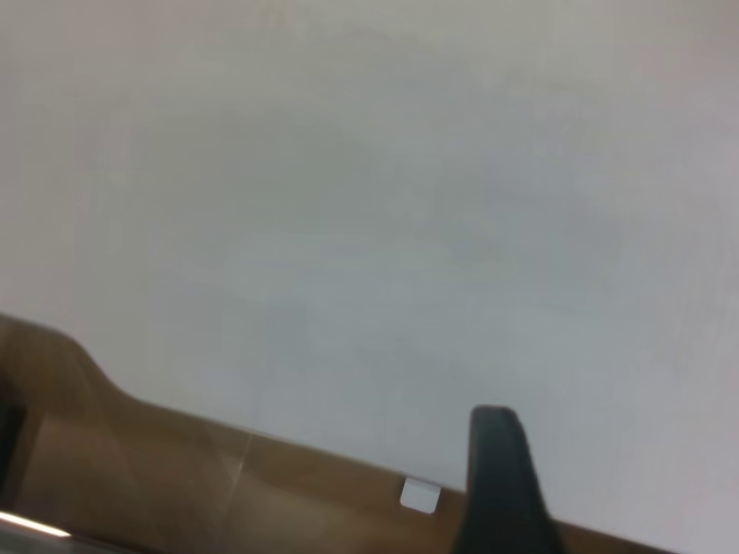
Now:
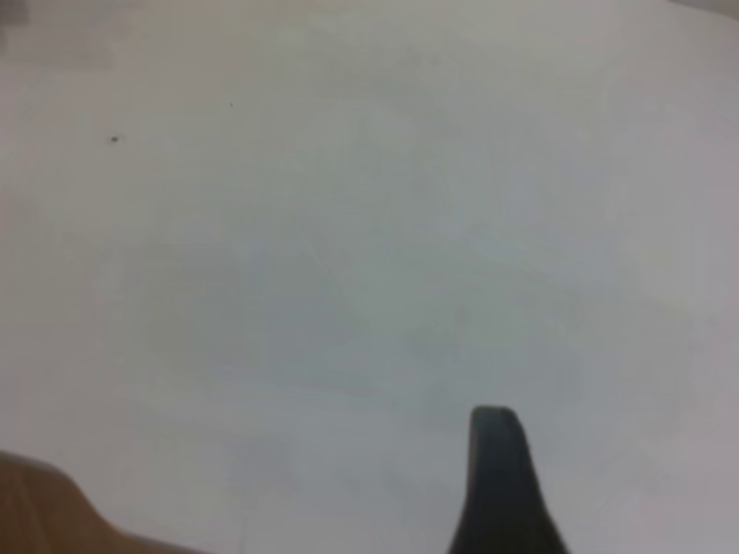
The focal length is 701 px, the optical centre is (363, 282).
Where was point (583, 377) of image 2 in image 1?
[621, 252]
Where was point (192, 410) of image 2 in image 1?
[203, 279]
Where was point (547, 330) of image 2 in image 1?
[587, 199]
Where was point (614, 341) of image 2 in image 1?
[660, 211]
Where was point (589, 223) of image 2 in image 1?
[646, 73]
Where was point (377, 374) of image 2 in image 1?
[397, 245]
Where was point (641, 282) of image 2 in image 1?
[697, 144]
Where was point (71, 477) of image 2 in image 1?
[81, 345]
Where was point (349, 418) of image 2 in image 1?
[367, 291]
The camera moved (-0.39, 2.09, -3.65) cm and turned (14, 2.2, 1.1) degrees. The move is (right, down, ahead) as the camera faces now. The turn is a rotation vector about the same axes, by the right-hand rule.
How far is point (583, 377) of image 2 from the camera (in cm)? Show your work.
In image 1: (621, 252)
Lens distortion: small
Corrected for the turn = (621, 252) rotated by (-14, -2.2, -1.1) degrees = (596, 420)
Disparity in y = 420 - 377 = 43 px
Pixels from centre = 420 - 282 = 138 px
Depth = (focal length · move down - pixels from centre · move ahead) / disparity = (701 · 2.09 - 138 · (-3.65)) / 43 = (1465.09 - (-503.7)) / 43 = 1968.79 / 43 = 45.8 cm
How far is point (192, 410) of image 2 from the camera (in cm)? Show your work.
In image 1: (203, 279)
Lens distortion: small
Corrected for the turn = (203, 279) rotated by (-14, -2.2, -1.1) degrees = (171, 458)
Disparity in y = 458 - 410 = 48 px
Pixels from centre = 458 - 282 = 176 px
Depth = (focal length · move down - pixels from centre · move ahead) / disparity = (701 · 2.09 - 176 · (-3.65)) / 48 = (1465.09 - (-642.4)) / 48 = 2107.49 / 48 = 43.9 cm
